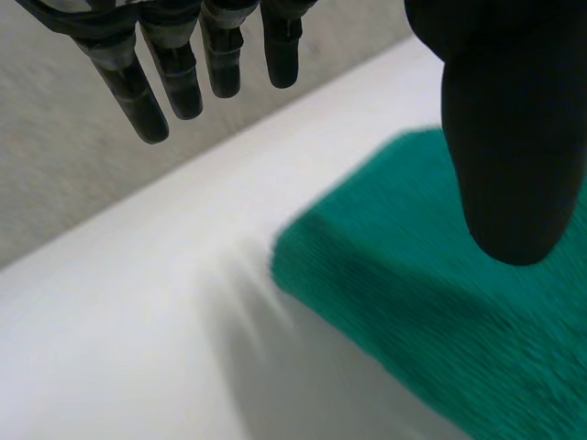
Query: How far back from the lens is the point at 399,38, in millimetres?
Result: Roughly 763 mm from the viewpoint.
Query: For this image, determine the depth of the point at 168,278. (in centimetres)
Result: It's roughly 34 cm from the lens.
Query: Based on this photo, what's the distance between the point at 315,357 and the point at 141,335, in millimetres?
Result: Around 157 mm.
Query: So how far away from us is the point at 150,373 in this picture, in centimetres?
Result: About 25 cm from the camera.
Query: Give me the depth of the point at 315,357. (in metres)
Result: I'd estimate 0.21 m.
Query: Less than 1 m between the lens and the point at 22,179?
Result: Yes.
